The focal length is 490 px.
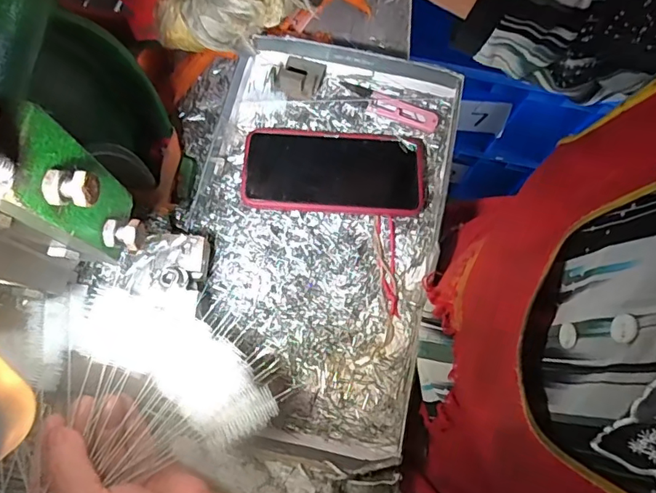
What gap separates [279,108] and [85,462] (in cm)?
33.4

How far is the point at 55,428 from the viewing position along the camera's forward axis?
27.9 cm

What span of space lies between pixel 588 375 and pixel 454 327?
13.5 centimetres

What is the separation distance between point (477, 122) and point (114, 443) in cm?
77.1

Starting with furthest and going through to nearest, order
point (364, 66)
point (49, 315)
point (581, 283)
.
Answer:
1. point (364, 66)
2. point (49, 315)
3. point (581, 283)

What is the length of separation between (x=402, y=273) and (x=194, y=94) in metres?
0.271

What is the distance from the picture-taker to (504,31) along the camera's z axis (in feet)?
1.105

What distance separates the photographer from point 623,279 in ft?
0.715

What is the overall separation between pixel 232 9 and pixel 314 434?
318mm

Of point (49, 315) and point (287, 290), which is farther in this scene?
point (287, 290)

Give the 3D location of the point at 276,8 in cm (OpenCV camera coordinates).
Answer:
(-3.0, -13.6, 27.8)

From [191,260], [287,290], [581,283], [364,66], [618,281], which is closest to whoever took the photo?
[618,281]

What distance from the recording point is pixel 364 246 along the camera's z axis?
17.28 inches

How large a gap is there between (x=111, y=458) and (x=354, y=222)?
262 millimetres

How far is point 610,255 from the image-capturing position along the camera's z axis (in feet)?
0.750

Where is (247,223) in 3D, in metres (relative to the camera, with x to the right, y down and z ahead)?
(-0.070, -0.020, 0.423)

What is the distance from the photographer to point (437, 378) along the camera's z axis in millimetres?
361

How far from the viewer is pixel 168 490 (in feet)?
0.950

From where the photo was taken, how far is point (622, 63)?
0.319m

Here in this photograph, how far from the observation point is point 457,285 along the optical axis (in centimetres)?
37.2

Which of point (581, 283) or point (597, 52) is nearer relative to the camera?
point (581, 283)

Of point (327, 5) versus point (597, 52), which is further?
point (327, 5)

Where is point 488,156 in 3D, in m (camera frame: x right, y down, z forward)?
(0.314, -0.176, 0.951)
